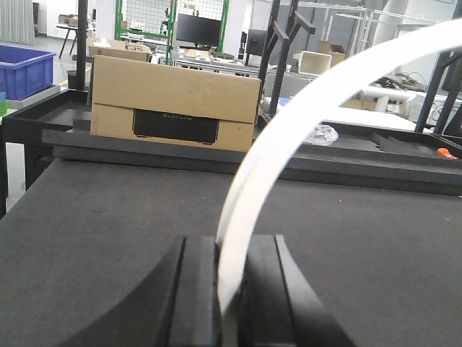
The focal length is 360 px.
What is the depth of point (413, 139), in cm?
200.5
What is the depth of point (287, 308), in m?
0.078
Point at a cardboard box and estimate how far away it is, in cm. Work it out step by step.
Pixel: (164, 104)
Edge pixels: (93, 95), (255, 115)
Span in the image = sqrt((255 - 93)**2 + (115 - 95)**2) = 163 px
Physical span ~ 44.9 cm
Distance = focal length * physical span / span in the image = 360 * 44.9 / 163 = 99.2 cm
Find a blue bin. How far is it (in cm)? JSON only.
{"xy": [26, 68], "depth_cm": 151.5}
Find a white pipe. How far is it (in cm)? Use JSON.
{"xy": [286, 131], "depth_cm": 9.6}
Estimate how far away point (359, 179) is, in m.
1.130
